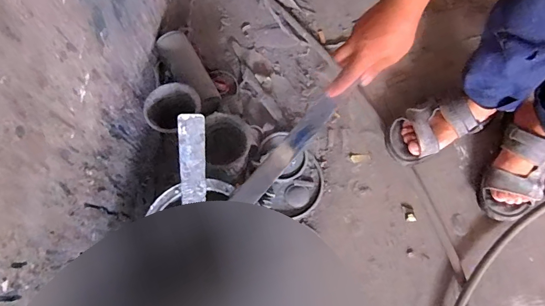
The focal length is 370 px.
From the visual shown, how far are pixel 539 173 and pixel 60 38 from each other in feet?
2.659

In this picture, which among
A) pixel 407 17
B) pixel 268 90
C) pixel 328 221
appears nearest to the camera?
pixel 407 17

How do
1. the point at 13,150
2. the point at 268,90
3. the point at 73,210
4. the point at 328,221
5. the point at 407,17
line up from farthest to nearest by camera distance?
the point at 268,90 > the point at 328,221 > the point at 73,210 > the point at 407,17 > the point at 13,150

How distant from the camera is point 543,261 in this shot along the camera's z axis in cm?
69.5

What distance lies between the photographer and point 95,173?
21.95 inches

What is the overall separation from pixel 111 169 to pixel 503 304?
2.377 feet

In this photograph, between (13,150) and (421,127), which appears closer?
(13,150)

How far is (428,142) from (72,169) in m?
0.596

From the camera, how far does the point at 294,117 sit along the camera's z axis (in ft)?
2.512

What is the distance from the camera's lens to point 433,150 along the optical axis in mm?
710

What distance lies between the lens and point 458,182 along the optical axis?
0.734 m

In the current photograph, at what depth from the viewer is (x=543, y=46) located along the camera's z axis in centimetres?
54.1

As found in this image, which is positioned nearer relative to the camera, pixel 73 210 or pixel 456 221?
pixel 73 210

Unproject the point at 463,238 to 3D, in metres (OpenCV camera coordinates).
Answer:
(0.370, 0.164, 0.707)

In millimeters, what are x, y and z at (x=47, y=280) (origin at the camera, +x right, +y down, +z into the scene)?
(-270, 154, 459)

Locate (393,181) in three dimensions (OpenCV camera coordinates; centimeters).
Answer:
(24.4, 5.8, 73.7)

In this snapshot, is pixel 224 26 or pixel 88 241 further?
pixel 224 26

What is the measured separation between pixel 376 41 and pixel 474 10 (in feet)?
1.697

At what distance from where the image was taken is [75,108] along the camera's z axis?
490 mm

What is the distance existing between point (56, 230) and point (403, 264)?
572 millimetres

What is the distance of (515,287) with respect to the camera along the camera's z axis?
674 mm

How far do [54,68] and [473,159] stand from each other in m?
0.742

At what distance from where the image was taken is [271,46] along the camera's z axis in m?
0.832
